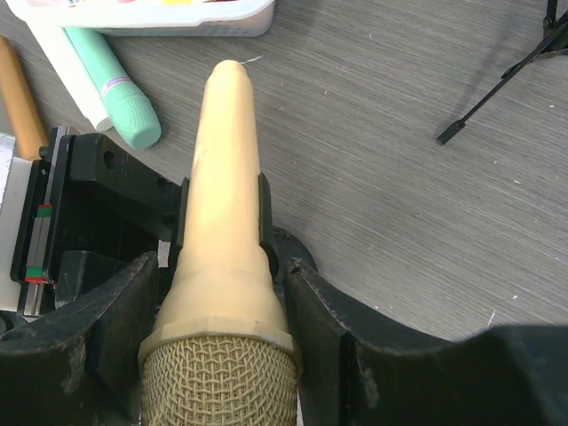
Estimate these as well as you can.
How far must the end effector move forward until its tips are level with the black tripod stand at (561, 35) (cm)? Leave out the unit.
18.2
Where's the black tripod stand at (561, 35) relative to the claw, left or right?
right
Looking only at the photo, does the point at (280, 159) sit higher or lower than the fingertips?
higher
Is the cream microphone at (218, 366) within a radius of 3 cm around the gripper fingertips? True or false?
false
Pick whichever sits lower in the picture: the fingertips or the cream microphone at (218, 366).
the cream microphone at (218, 366)
